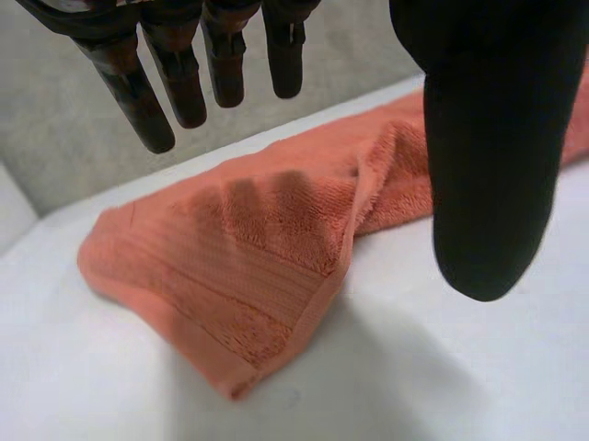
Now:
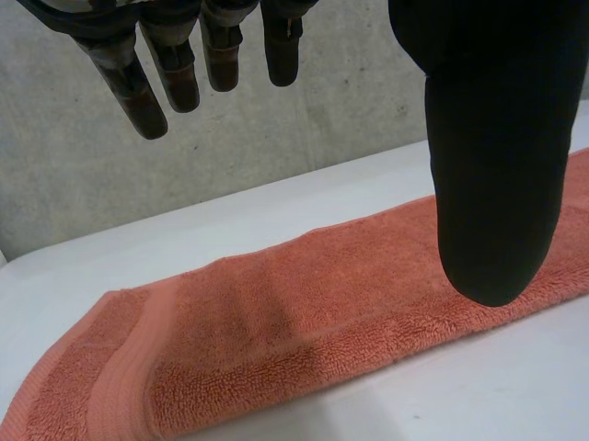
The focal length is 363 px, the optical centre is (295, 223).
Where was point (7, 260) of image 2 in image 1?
[40, 217]
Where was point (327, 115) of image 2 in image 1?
[349, 40]
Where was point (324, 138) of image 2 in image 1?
[347, 67]
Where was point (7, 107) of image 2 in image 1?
[16, 57]
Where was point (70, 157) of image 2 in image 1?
[86, 107]
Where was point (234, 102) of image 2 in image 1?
[249, 33]
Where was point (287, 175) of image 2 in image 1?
[311, 110]
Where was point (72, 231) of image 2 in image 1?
[98, 185]
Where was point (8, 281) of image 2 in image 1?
[44, 234]
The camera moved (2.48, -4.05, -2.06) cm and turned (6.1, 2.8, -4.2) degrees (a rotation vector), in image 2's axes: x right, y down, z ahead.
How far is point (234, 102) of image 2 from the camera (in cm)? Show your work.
Match in image 1: (249, 33)
Lens distortion: small
Without the rotation = (249, 33) rotated by (-6.1, -2.8, 4.2) degrees = (246, 75)
Parallax in y = 75 - 102 = -27 px
Pixels from centre = 75 - 223 = -148 px
Depth = (focal length * move down - pixels from centre * move ahead) / parallax = (363 * (-4.05) - (-148) * (-2.06)) / (-27) = (-1470.15 - 304.88) / (-27) = -1775.03 / (-27) = 65.7 cm
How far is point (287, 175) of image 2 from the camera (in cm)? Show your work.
Match in image 1: (311, 110)
Lens distortion: small
Without the rotation = (311, 110) rotated by (-6.1, -2.8, 4.2) degrees = (300, 152)
Parallax in y = 152 - 175 = -23 px
Pixels from centre = 152 - 223 = -71 px
Depth = (focal length * move down - pixels from centre * move ahead) / parallax = (363 * (-4.05) - (-71) * (-2.06)) / (-23) = (-1470.15 - 146.26) / (-23) = -1616.41 / (-23) = 70.3 cm
